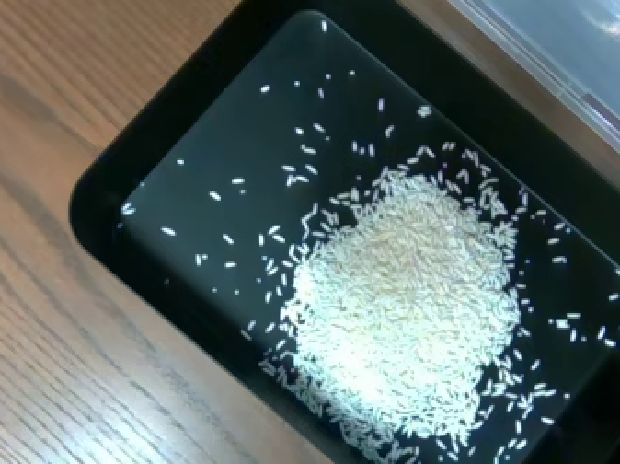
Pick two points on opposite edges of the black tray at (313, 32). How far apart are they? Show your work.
Real span ≈ 19.5 cm
Edge pixels: (274, 407), (525, 115)
Span in pixels = √((525 - 274)² + (407 - 115)²) = 385 px
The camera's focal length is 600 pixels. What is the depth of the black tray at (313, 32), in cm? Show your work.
Depth = focal length · real span / span in pixels = 600 · 19.5 / 385 = 30.4 cm
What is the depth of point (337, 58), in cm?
32.1
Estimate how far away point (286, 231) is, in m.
0.312
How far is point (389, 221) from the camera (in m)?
0.315
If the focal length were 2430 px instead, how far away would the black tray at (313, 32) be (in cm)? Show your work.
Depth = focal length · real span / span in pixels = 2430 · 19.5 / 385 = 123.1 cm
